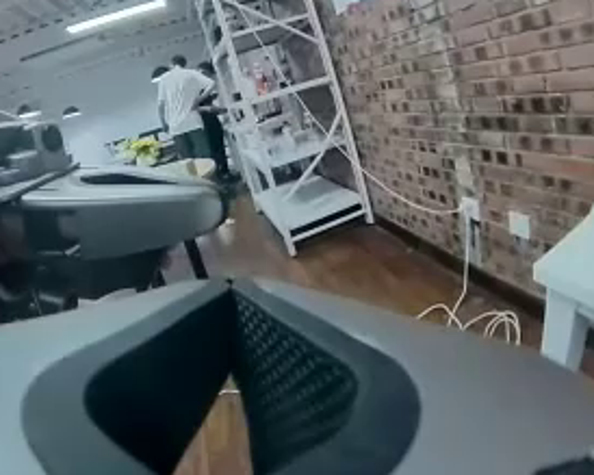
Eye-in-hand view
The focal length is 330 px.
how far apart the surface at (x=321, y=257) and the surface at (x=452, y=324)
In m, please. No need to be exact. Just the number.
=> 0.9
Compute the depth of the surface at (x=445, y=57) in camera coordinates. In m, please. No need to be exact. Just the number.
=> 1.0
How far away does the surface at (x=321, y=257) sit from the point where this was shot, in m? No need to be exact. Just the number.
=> 2.0
